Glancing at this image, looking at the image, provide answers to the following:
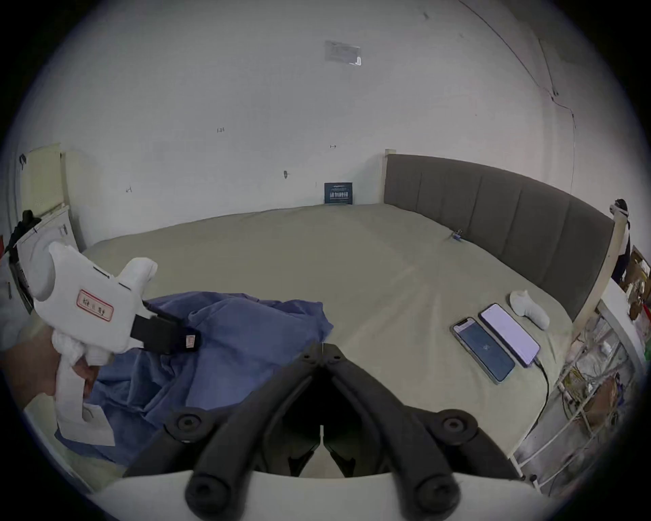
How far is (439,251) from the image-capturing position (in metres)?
0.507

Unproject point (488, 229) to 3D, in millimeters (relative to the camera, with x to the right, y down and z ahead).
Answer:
(527, -103, 475)

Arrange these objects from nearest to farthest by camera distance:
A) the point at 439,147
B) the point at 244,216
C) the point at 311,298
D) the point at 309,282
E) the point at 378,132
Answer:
the point at 311,298 < the point at 309,282 < the point at 244,216 < the point at 378,132 < the point at 439,147

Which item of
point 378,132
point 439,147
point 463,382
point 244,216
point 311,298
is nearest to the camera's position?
point 463,382

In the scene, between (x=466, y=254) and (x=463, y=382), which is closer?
(x=463, y=382)

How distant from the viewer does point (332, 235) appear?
623 millimetres

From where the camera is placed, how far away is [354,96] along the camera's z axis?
2.727ft

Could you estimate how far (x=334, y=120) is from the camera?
880 mm

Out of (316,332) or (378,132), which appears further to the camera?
(378,132)

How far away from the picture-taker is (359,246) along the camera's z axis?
0.556 metres

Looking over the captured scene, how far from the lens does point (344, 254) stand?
0.511 m

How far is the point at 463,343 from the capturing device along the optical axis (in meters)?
0.256

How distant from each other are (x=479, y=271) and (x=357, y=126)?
3.227ft

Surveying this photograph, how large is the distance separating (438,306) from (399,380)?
185mm

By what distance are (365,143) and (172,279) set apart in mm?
1140

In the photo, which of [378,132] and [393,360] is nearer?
[393,360]

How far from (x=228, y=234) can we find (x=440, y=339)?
705 millimetres

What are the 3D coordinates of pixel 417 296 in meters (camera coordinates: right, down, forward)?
(0.188, 0.073, 0.361)

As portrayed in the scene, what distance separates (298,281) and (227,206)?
0.787 metres

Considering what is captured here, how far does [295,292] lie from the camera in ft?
1.236

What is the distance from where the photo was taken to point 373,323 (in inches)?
12.26

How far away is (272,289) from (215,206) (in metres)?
0.806

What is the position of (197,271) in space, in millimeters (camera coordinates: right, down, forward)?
(-333, 27, 432)
